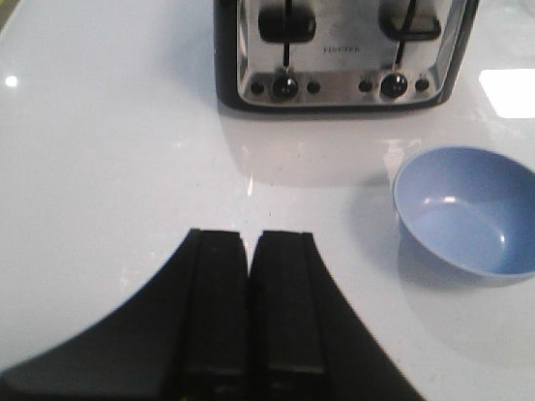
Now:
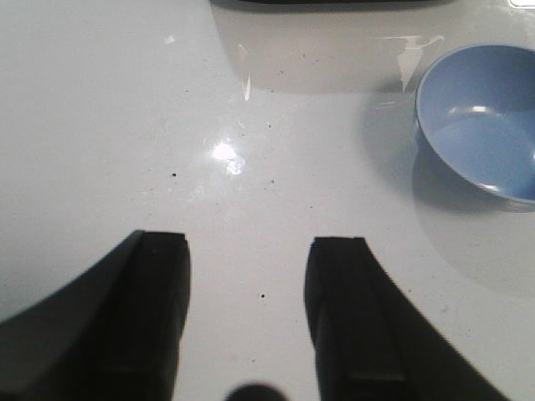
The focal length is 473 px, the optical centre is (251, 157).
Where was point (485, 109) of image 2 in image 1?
[455, 200]
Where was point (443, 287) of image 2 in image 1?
[429, 358]
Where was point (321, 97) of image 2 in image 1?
[314, 190]
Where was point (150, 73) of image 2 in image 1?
[166, 170]
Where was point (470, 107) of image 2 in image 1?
[442, 198]
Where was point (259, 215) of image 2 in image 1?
hidden
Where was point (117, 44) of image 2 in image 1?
[139, 147]
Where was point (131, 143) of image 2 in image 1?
[148, 230]
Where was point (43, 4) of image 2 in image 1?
[77, 115]
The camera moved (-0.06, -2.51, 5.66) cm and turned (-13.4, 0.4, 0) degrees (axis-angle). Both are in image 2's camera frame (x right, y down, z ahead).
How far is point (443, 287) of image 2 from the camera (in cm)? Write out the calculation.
In image 1: (429, 358)
Lens distortion: small
Without the rotation = (429, 358) rotated by (13.4, -0.4, 0) degrees = (414, 237)
Disparity in y = 237 - 287 = -50 px
Pixels from centre = 237 - 157 = 80 px
Depth = (focal length * move down - pixels from centre * move ahead) / disparity = (473 * (-2.51) - 80 * 5.66) / (-50) = (-1187.23 - 452.8) / (-50) = -1640.03 / (-50) = 32.8 cm
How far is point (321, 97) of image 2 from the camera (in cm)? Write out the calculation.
In image 1: (314, 190)
Lens distortion: small
Without the rotation = (314, 190) rotated by (13.4, -0.4, 0) degrees = (311, 79)
Disparity in y = 79 - 97 = -18 px
Pixels from centre = 79 - 157 = -78 px
Depth = (focal length * move down - pixels from centre * move ahead) / disparity = (473 * (-2.51) - (-78) * 5.66) / (-18) = (-1187.23 - (-441.48)) / (-18) = -745.75 / (-18) = 41.4 cm
